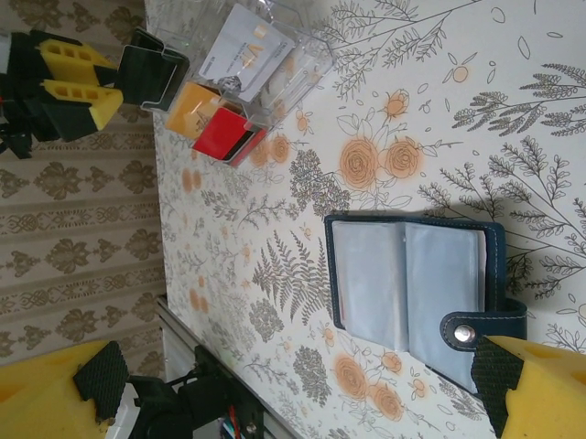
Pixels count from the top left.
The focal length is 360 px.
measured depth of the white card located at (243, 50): 0.304 m.
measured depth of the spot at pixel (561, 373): 0.068 m.
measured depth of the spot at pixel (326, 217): 0.316 m.
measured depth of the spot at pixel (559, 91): 0.178 m.
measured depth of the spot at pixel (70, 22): 0.615 m.
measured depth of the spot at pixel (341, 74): 0.289 m.
